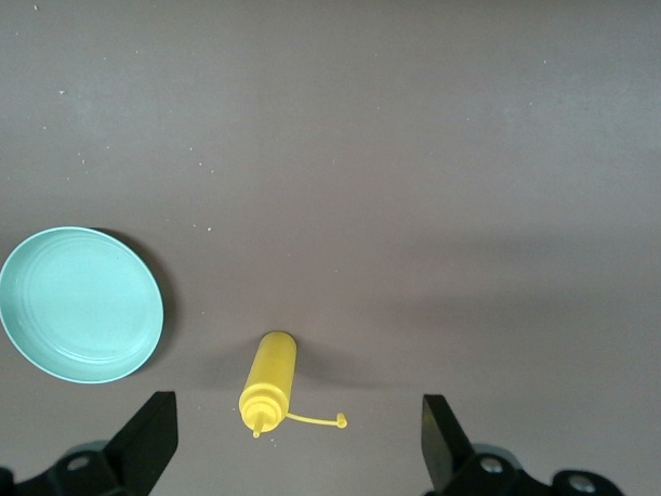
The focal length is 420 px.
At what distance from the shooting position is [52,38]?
18.25 inches

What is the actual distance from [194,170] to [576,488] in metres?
0.48

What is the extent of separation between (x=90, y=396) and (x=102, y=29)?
0.46m

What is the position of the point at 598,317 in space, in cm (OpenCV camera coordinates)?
(34.1, 8.9, 52.6)

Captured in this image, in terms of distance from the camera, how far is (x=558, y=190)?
495 millimetres

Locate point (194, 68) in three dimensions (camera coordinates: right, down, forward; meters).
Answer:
(-0.153, -0.201, 0.469)

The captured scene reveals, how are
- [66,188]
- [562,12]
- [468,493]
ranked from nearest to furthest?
[468,493] → [562,12] → [66,188]

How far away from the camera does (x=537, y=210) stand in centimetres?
49.9

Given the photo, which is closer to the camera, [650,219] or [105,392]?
[650,219]

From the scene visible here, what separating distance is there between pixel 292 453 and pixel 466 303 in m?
0.31

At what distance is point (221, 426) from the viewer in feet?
1.84

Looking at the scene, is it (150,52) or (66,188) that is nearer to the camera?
(150,52)

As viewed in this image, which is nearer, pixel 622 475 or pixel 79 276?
pixel 79 276

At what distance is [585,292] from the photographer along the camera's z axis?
0.52 m

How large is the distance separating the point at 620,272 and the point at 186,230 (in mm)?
537

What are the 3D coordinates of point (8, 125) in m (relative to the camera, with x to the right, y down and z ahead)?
(-0.374, -0.143, 0.483)

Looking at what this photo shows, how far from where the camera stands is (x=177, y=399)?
552mm

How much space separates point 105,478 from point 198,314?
0.44 meters

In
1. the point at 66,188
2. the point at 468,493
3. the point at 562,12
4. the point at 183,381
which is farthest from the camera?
the point at 183,381

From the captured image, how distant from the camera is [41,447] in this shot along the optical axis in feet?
1.87

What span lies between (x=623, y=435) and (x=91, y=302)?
0.72m

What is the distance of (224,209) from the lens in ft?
1.64

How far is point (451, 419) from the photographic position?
12.8 centimetres
